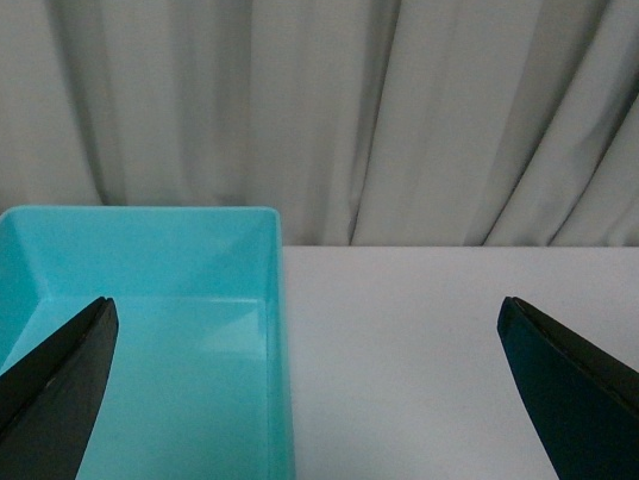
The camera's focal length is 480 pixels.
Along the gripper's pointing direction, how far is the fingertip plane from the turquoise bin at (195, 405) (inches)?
6 in or so.

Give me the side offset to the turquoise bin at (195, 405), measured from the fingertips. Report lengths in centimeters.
Roughly 6 cm left.

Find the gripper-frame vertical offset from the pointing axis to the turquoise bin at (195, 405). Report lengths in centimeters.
It's 25 cm down.

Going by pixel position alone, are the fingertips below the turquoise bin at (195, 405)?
No.

